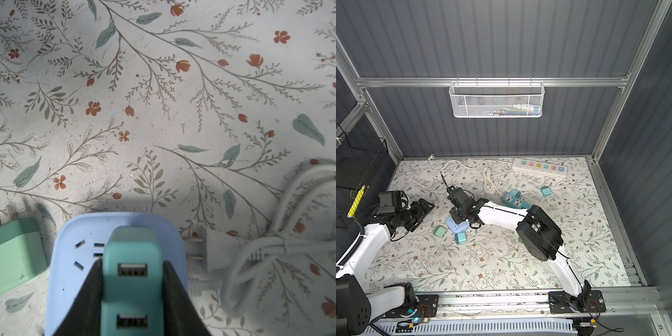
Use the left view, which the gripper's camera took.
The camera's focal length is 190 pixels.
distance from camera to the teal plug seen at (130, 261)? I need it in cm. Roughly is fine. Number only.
8
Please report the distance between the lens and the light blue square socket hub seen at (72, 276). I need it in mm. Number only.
124
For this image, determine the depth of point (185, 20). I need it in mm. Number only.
222
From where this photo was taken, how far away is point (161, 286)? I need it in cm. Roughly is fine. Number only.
8
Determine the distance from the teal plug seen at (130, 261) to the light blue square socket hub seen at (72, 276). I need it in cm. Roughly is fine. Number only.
8
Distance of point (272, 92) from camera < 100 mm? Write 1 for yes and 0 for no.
0
